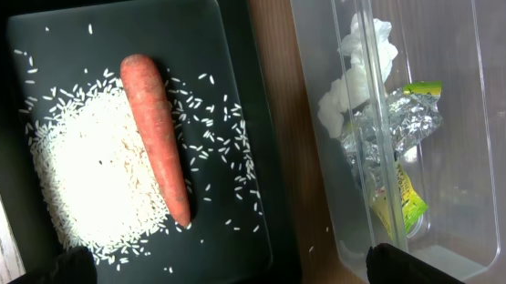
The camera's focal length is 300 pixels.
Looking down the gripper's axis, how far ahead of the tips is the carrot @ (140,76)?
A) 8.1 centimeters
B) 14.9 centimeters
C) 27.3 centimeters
B
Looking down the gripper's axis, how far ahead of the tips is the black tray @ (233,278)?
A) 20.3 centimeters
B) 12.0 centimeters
B
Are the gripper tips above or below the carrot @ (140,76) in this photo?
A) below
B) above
A
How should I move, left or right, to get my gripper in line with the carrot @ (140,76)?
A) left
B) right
A
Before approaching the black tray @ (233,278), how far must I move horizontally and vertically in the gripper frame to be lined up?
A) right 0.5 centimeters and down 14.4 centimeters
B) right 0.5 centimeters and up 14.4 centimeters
A
